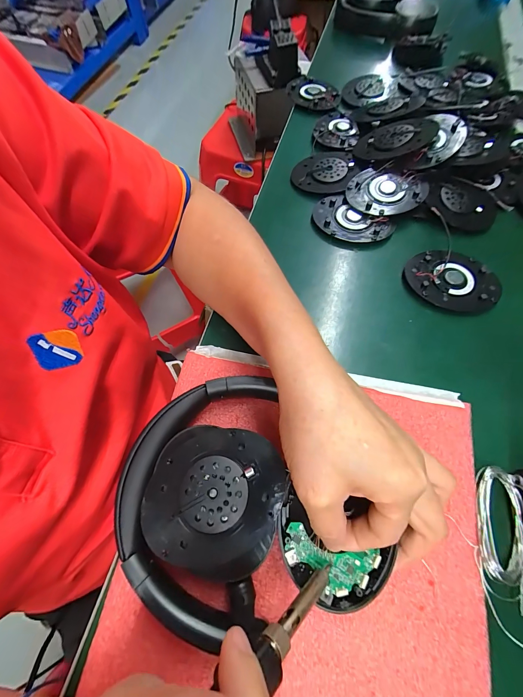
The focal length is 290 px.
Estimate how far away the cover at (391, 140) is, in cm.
33.4
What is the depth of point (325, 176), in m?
0.340
